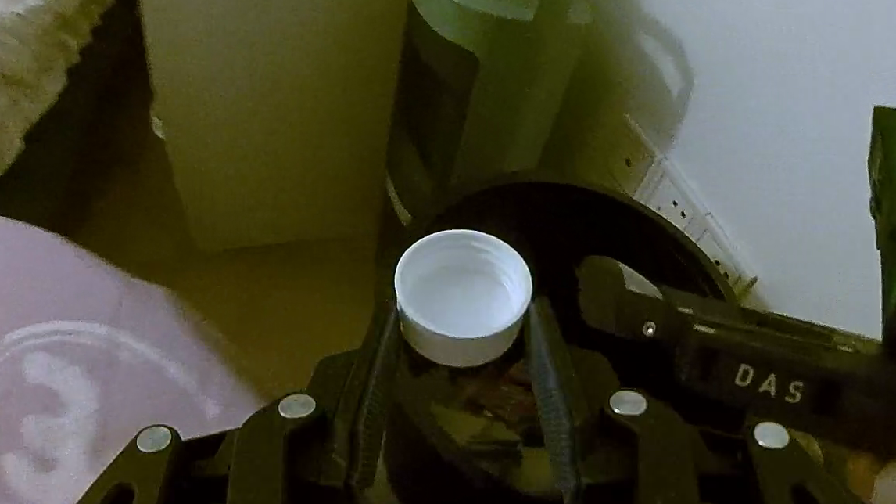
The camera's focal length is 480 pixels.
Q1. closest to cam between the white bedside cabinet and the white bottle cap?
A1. the white bottle cap

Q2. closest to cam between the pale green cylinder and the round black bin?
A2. the round black bin

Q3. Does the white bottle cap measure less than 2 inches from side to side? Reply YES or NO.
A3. YES

